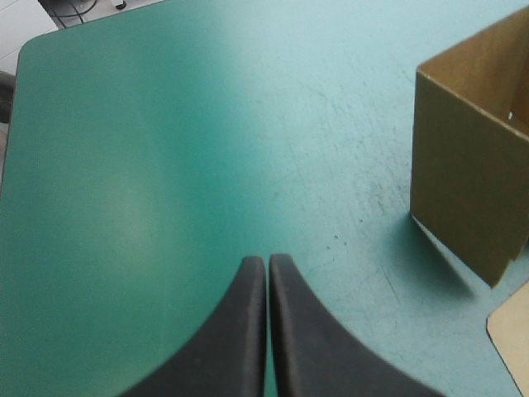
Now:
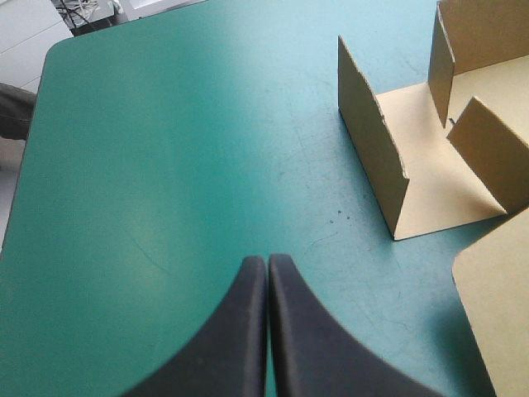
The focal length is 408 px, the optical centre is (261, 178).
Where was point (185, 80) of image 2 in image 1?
[173, 85]
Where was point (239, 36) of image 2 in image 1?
[228, 36]
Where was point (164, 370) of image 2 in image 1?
on the gripper
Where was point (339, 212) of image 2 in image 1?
[335, 237]
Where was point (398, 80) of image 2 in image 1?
[394, 94]
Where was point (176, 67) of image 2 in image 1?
[163, 69]
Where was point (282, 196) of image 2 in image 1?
[278, 218]
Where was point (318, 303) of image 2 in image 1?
on the gripper
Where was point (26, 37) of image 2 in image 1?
out of view
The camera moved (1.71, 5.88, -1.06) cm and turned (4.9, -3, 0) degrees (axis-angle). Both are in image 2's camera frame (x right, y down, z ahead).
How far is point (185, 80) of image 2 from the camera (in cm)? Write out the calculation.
Same point in image 1: (173, 85)
Lens distortion: small
Corrected for the turn = (173, 85) rotated by (-4.9, 3, 0) degrees = (196, 122)
Parallax in y = 122 - 80 = 42 px
Pixels from centre = 122 - 178 = -56 px
Depth = (focal length * move down - pixels from centre * move ahead) / parallax = (408 * 5.88 - (-56) * (-1.06)) / 42 = (2399.04 - 59.36) / 42 = 2339.68 / 42 = 55.7 cm
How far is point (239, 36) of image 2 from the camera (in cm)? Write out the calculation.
Same point in image 1: (228, 36)
Lens distortion: small
Corrected for the turn = (228, 36) rotated by (-4.9, 3, 0) degrees = (250, 74)
Parallax in y = 74 - 36 = 38 px
Pixels from centre = 74 - 178 = -104 px
Depth = (focal length * move down - pixels from centre * move ahead) / parallax = (408 * 5.88 - (-104) * (-1.06)) / 38 = (2399.04 - 110.24) / 38 = 2288.8 / 38 = 60.2 cm
